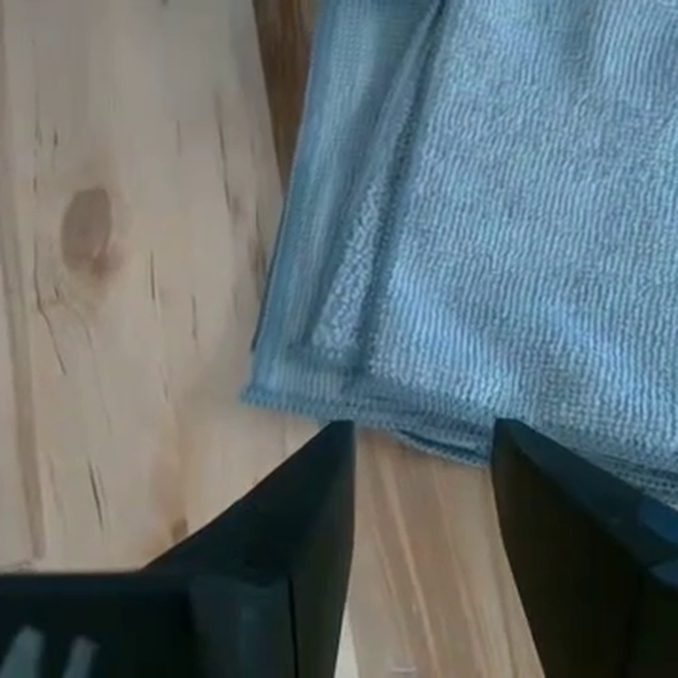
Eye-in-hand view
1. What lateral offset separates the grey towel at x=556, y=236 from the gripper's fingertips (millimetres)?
42 millimetres right
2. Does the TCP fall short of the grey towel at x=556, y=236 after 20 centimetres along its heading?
no
